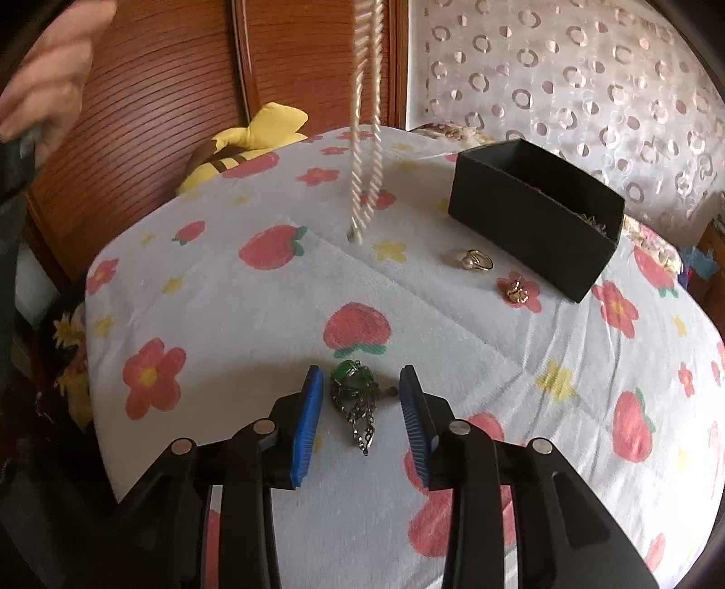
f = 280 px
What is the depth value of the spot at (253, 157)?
21.9 inches
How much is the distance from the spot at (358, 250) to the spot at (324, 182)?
4.5 inches
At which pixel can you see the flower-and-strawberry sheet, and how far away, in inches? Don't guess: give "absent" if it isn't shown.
(272, 317), 6.1 inches
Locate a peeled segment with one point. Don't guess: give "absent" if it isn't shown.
absent
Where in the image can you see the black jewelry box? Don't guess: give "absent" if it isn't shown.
(534, 218)
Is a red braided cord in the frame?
no
